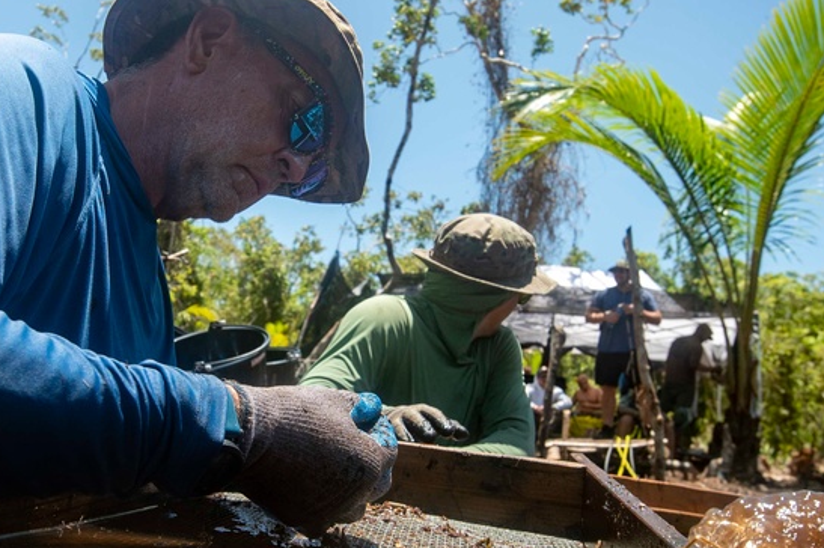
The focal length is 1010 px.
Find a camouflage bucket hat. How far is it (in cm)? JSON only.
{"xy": [273, 12], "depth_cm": 117.9}
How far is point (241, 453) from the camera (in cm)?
87.3
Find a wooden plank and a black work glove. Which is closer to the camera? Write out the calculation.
Wooden plank: at (490, 488), depth ≈ 130.5 cm
Black work glove: at (312, 453), depth ≈ 90.6 cm
Comparison: 90.6 < 130.5
Answer: black work glove
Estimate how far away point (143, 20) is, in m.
1.243
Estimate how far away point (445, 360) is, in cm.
183.4
